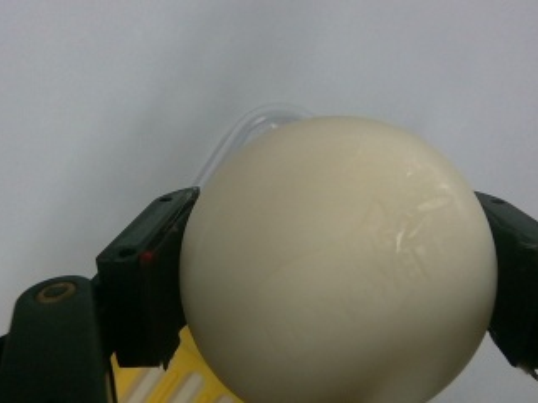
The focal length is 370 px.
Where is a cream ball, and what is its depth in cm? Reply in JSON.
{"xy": [338, 251], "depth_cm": 6.8}
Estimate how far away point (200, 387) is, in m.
0.167
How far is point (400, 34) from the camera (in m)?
0.172
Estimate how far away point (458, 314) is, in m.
0.070
